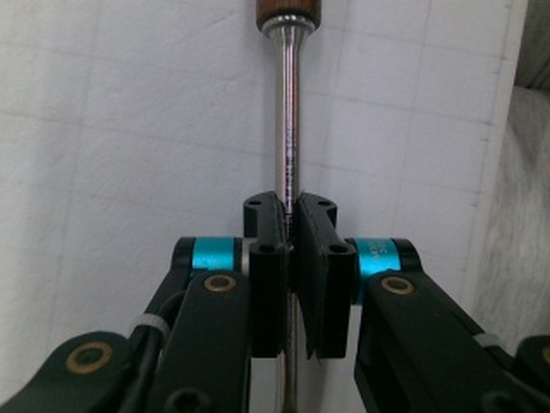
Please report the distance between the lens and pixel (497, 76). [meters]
0.113 meters.
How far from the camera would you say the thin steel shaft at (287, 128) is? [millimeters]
97 millimeters.
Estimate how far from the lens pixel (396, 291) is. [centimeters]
6.8 centimeters.
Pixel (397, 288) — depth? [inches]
2.7 inches.
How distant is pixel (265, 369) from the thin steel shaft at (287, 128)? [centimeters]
6.3 centimeters.
